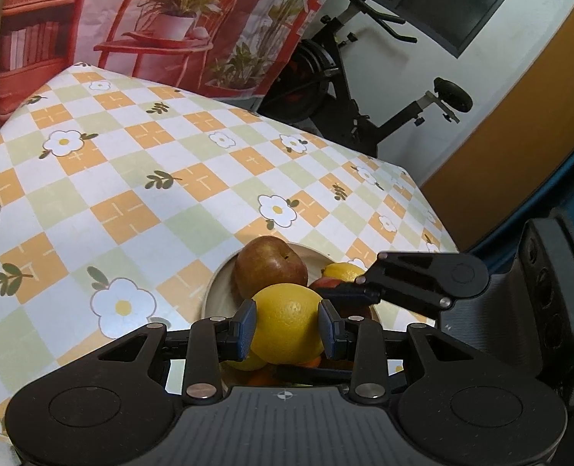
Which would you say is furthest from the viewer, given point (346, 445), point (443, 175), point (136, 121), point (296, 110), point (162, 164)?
point (296, 110)

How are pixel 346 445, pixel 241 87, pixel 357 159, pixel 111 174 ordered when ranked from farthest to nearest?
pixel 241 87 → pixel 357 159 → pixel 111 174 → pixel 346 445

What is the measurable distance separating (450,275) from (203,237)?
0.748 feet

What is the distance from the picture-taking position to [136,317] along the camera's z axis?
0.200 m

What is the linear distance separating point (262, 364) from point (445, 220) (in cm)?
100.9

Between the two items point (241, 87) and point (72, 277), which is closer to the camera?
point (72, 277)

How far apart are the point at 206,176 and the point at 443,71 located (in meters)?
1.443

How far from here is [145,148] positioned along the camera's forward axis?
32.1 centimetres

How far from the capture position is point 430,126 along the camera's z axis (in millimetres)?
1323

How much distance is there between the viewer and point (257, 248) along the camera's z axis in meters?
0.232

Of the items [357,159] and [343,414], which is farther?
[357,159]

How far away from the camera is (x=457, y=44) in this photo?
3.590ft

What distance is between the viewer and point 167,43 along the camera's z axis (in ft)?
2.214

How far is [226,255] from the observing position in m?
0.285

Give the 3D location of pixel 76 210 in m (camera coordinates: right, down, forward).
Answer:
(-0.202, -0.023, 0.222)

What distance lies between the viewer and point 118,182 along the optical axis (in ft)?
0.881

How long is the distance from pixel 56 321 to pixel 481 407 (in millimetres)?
250

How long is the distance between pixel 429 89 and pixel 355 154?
1.013 metres

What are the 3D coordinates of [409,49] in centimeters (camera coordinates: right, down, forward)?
(65.2, -98.1, 119.3)

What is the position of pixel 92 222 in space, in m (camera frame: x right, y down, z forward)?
(-0.183, -0.011, 0.226)

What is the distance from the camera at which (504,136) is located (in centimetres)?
72.1

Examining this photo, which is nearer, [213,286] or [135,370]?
[135,370]

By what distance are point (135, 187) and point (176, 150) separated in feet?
0.312
